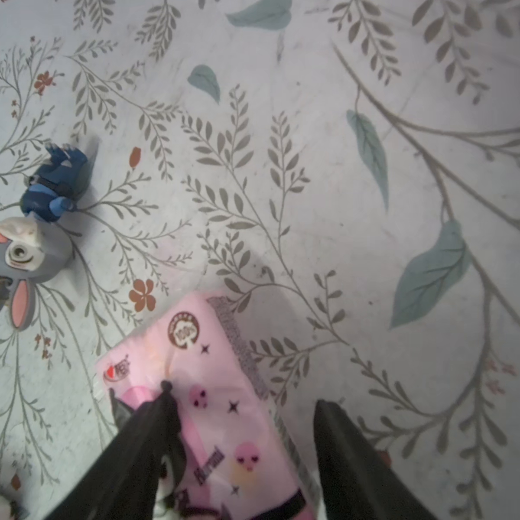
If the photo is cropped starting at the upper edge, would the pink pack at (213, 355) be removed before the rabbit keychain at (24, 243)? Answer: no
After swapping the positions of the rabbit keychain at (24, 243) and the pink pack at (213, 355) in an editor, which side of the pink pack at (213, 355) is the rabbit keychain at (24, 243) on, right or left? Answer: right
Measured horizontally, which is nearer the right border of the photo: the pink pack at (213, 355) or the rabbit keychain at (24, 243)? Answer: the pink pack
